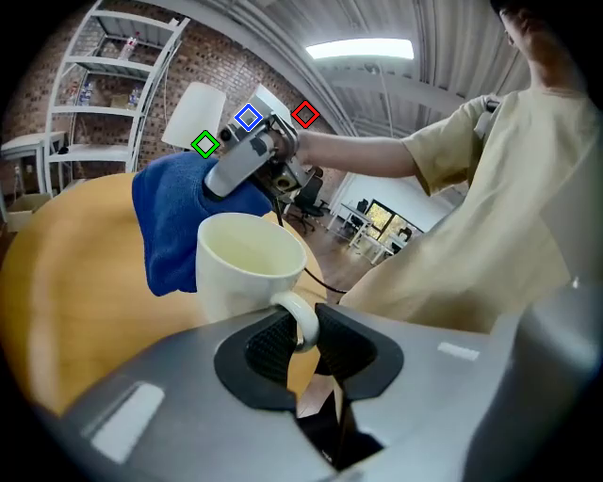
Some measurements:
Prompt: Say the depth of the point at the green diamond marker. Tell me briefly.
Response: Maybe 300 millimeters.

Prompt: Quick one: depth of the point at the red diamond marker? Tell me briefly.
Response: Approximately 2429 millimeters.

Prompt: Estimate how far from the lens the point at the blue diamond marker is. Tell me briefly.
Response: 145 millimeters, roughly.

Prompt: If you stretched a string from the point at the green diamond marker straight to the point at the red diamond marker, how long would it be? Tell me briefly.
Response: Estimated: 3159 millimeters.

